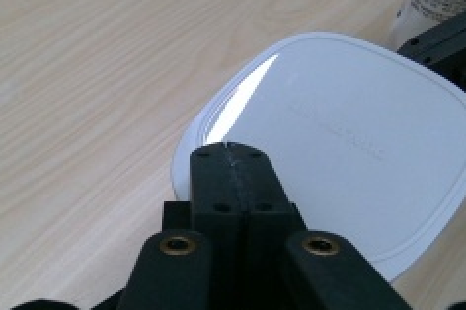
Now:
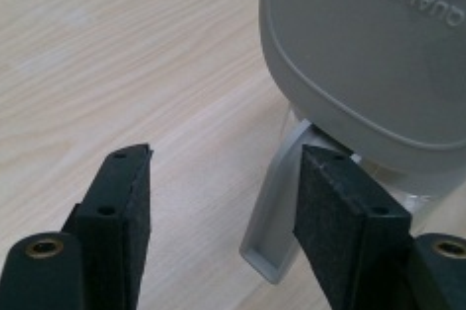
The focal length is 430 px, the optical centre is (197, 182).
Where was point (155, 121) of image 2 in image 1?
[82, 210]
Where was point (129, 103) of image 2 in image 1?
[55, 191]
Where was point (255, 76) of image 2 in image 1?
hidden
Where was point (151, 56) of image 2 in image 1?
[78, 132]
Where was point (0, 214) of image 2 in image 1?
out of view
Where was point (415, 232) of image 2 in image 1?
out of view
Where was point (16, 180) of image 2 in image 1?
out of view
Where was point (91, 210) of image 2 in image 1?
on the gripper
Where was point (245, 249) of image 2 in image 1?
out of view
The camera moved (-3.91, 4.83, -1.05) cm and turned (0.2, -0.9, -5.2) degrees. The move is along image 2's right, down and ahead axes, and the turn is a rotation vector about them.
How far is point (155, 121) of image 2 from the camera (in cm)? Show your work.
Same point in image 1: (82, 210)
Lens distortion: small
Without the rotation = (82, 210) rotated by (-0.2, 0.9, 5.2) degrees = (87, 201)
Shift in y = 201 − 121 = 80 px
Pixels from centre = 201 − 182 = 19 px
Depth = (focal length × move down − pixels from centre × move ahead) / shift = (430 × 4.83 − 19 × (-1.05)) / 80 = (2076.9 − (-19.95)) / 80 = 2096.85 / 80 = 26.2 cm
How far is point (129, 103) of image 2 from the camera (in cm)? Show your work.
Same point in image 1: (55, 191)
Lens distortion: small
Without the rotation = (55, 191) rotated by (-0.2, 0.9, 5.2) degrees = (62, 180)
Shift in y = 180 − 103 = 77 px
Pixels from centre = 180 − 182 = -2 px
Depth = (focal length × move down − pixels from centre × move ahead) / shift = (430 × 4.83 − (-2) × (-1.05)) / 77 = (2076.9 − 2.1) / 77 = 2074.8 / 77 = 26.9 cm
